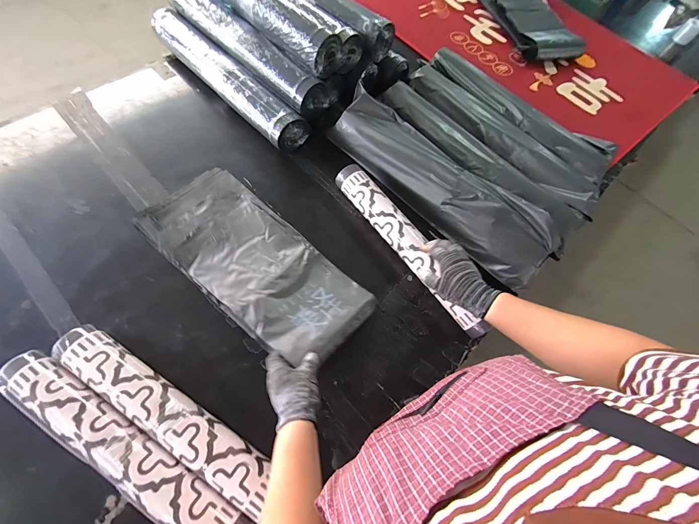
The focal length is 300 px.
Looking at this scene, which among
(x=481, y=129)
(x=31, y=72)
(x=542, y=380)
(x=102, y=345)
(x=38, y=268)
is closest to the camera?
(x=542, y=380)

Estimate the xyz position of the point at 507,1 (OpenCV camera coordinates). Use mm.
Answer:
(539, -890, 1041)

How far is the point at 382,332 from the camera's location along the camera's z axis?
64.4cm

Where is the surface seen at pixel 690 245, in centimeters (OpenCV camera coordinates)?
(170.7, -8.4, 152.5)

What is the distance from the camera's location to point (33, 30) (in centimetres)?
168.3

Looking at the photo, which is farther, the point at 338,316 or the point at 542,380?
the point at 338,316

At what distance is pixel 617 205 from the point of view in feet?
5.89

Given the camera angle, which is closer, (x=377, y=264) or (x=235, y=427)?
(x=235, y=427)

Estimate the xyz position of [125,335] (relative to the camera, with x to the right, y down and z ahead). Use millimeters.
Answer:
(-433, 142, 589)

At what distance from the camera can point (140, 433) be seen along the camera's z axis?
0.50 m

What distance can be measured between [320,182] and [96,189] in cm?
51.6

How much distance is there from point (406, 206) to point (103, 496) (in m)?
0.81

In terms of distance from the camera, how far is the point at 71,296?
60.9cm

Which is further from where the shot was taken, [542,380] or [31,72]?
[31,72]

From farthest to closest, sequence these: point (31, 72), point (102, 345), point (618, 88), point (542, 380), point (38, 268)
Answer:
point (31, 72) > point (618, 88) > point (38, 268) > point (102, 345) > point (542, 380)

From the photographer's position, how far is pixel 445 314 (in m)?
0.66

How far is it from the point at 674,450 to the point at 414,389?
43.7 cm

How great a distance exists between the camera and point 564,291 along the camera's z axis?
1760 mm

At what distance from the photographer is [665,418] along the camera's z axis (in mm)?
212

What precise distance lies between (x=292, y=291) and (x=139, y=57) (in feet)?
7.09

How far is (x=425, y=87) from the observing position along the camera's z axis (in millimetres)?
854

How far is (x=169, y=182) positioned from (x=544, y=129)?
0.97m

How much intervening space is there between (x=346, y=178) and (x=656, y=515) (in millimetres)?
675
